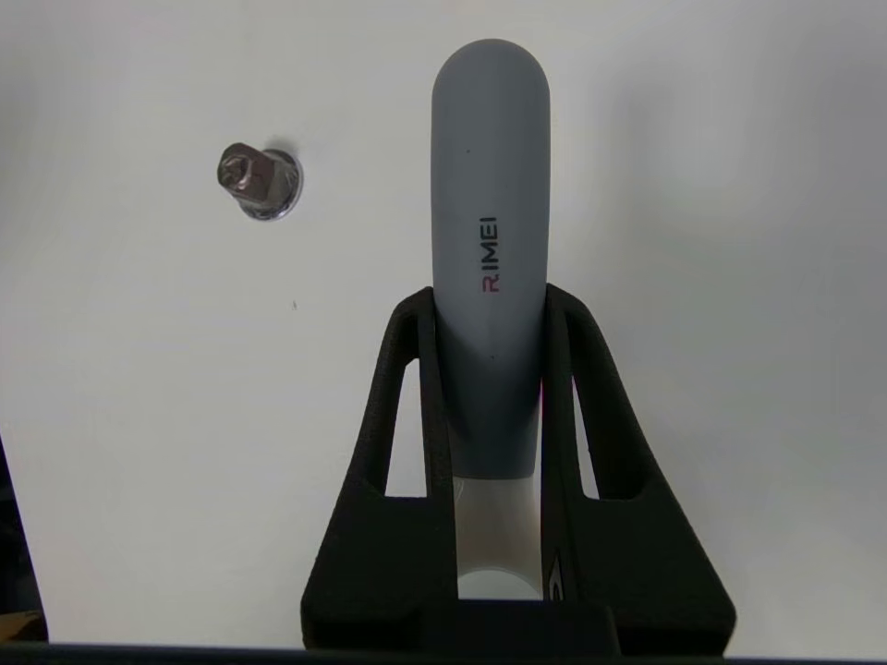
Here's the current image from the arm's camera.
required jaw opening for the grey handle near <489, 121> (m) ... 0.025
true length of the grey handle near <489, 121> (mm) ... 97
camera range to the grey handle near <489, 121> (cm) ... 12.4
